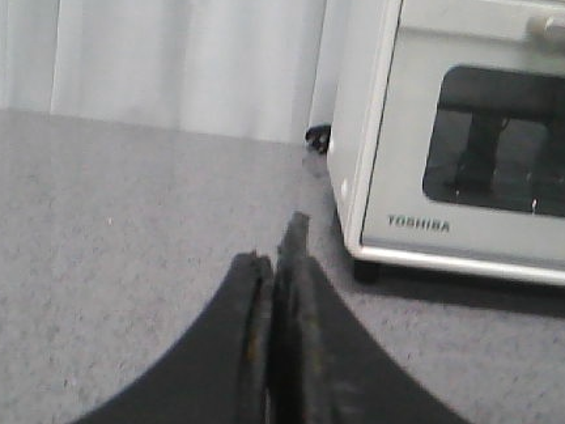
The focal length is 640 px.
Let me know the depth of the surface at (216,22). Answer in a sentence. The surface at (216,22) lies at roughly 0.743 metres from the camera.
Which is at less depth: the surface at (249,384) or the surface at (453,272)? Answer in a sentence. Depth-wise, of the surface at (249,384) and the surface at (453,272), the nearer is the surface at (249,384).
distance from camera to the surface at (20,110)? Tell me briefly. The surface at (20,110) sits 0.774 metres from the camera.
Which is at less depth: the surface at (154,85) or the surface at (428,343)? Answer in a sentence. Measured from the camera, the closer of the surface at (154,85) and the surface at (428,343) is the surface at (428,343).
Taking depth into account, what's the distance between the surface at (428,343) and the surface at (453,272)? Answer in a sentence. The surface at (428,343) and the surface at (453,272) are 0.059 metres apart.
From the camera's point of view, is the surface at (419,68) more than 0.9 metres away? Nope.
If you stretched a string from the surface at (249,384) straight to the surface at (154,85), how long would it be? Answer in a sentence. The distance separating the surface at (249,384) and the surface at (154,85) is roughly 0.726 metres.
